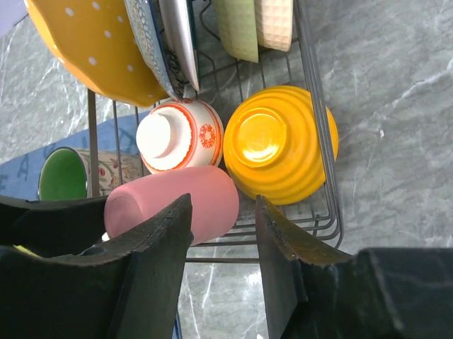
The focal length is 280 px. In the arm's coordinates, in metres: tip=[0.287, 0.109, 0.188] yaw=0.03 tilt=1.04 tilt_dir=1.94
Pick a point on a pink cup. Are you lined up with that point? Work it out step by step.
Pink cup: pixel (134, 201)
Spot straight below the gripper: (299, 197)
Gap right in the image ≈ -0.087 m
Gap up in the image ≈ -0.002 m
Image right, in the arm's axes = (cos(yaw), sin(yaw)) = (cos(0.03), sin(0.03)) = (1.000, 0.030)
Image up, in the arm's axes = (-sin(yaw), cos(yaw)) = (-0.030, 1.000)
Move = gap right × image right + gap up × image up = -0.087 × (1.000, 0.030) + (-0.002) × (-0.030, 1.000) = (-0.087, -0.005) m
New position = tip + move = (0.287, 0.109) + (-0.087, -0.005) = (0.200, 0.104) m
Distance to move = √((-0.087)² + (-0.005)²) = 0.087 m
Lined up (within 0.02 m)? 0.087 ≥ 0.02, so no
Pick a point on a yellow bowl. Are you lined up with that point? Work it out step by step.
Yellow bowl: pixel (271, 144)
Spot straight below the gripper: (299, 197)
Gap right in the image ≈ -0.015 m
Gap up in the image ≈ 0.048 m
Image right, in the arm's axes = (cos(yaw), sin(yaw)) = (cos(0.03), sin(0.03)) = (1.000, 0.030)
Image up, in the arm's axes = (-sin(yaw), cos(yaw)) = (-0.030, 1.000)
Move = gap right × image right + gap up × image up = -0.015 × (1.000, 0.030) + 0.048 × (-0.030, 1.000) = (-0.016, 0.048) m
New position = tip + move = (0.287, 0.109) + (-0.016, 0.048) = (0.271, 0.157) m
Distance to move = √((-0.016)² + 0.048²) = 0.051 m
Lined up (within 0.02 m)? 0.051 ≥ 0.02, so no
